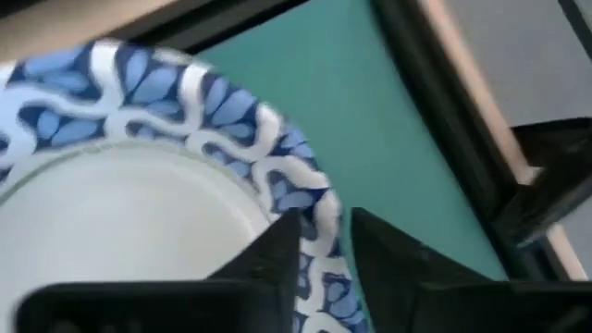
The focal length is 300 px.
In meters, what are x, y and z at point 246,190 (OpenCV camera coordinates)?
(-0.022, 0.009, 0.127)

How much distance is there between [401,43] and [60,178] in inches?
6.75

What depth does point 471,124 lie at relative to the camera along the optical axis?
0.165 meters

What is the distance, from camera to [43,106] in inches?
3.99

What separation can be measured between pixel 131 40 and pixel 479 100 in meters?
0.182

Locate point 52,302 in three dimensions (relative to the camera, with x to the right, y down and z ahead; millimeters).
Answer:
(-29, 16, 35)

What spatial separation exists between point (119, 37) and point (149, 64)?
0.057m

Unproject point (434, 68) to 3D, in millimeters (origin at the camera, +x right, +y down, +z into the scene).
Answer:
(74, -55, 162)

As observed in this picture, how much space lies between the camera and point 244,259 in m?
0.067

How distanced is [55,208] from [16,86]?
0.158 feet

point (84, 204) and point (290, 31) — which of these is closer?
point (84, 204)

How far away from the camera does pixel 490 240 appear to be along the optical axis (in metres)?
0.174

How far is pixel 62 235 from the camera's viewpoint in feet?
0.393

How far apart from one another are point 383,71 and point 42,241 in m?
0.176

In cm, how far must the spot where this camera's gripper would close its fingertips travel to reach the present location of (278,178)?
2.4

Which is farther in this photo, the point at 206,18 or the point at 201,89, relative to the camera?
the point at 206,18

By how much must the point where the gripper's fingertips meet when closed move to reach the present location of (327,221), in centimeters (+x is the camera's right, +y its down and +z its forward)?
(0.1, 0.0, 0.2)

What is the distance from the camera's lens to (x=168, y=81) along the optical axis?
0.333 feet

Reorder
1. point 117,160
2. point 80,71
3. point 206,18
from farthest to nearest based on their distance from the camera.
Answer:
point 206,18, point 117,160, point 80,71

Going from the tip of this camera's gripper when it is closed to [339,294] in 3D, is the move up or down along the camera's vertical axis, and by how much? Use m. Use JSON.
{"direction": "down", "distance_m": 0.029}

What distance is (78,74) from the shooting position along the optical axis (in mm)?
97

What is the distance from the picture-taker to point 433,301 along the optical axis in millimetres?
53

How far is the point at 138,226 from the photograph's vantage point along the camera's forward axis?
0.125 m

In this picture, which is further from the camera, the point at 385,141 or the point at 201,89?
the point at 385,141

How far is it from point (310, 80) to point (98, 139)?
10.0 centimetres

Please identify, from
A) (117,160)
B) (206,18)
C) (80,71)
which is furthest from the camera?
(206,18)

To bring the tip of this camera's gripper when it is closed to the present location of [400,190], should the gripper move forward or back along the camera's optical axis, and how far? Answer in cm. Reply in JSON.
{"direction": "forward", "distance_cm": 5.6}
